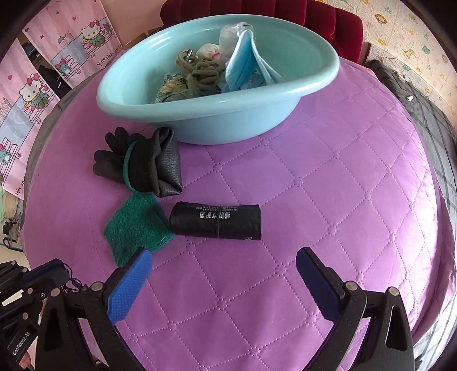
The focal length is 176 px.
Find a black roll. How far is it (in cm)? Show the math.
Pixel: (216, 220)
Edges: (169, 218), (261, 223)
Span in the image = sqrt((261 - 169)**2 + (223 - 218)**2) = 92 px
True span ~ 7.7 cm
Distance = focal length * true span / span in the image = 176 * 7.7 / 92 = 14.7 cm
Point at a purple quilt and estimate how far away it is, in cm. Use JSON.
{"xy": [328, 200], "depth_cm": 15.2}
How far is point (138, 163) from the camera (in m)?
0.142
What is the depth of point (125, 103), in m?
0.150
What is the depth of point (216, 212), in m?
0.142
